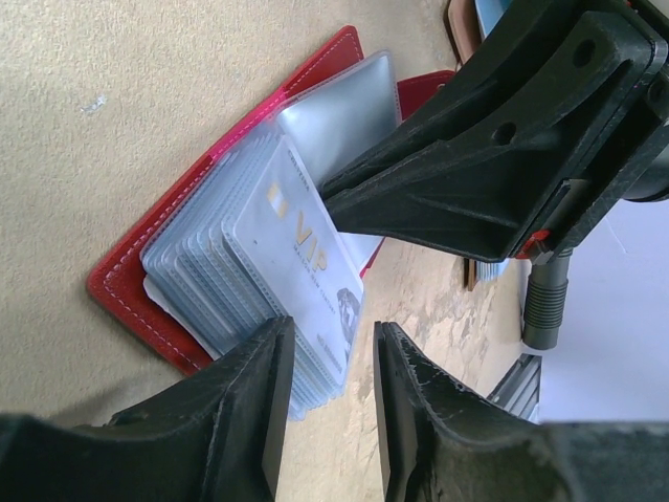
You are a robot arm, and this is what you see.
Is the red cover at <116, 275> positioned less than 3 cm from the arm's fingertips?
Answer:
no
